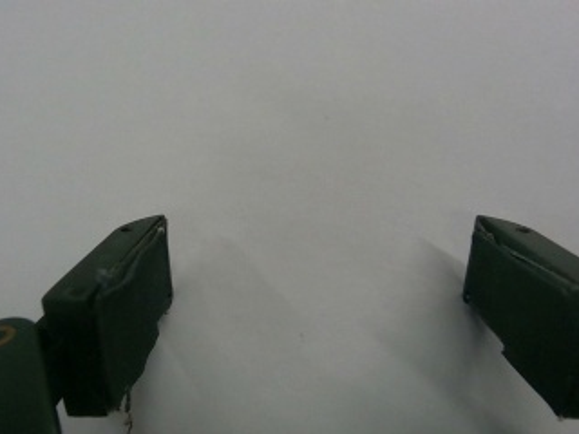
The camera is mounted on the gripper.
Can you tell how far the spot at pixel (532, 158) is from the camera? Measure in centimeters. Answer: Roughly 14.5 centimeters
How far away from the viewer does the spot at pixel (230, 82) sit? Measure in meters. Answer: Roughly 0.144 meters
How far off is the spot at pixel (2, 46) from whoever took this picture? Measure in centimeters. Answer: Roughly 15.3 centimeters
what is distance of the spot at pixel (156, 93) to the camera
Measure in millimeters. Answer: Roughly 140 millimeters
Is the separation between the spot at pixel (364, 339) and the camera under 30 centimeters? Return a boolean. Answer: True
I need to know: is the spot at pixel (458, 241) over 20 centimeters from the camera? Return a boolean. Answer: False
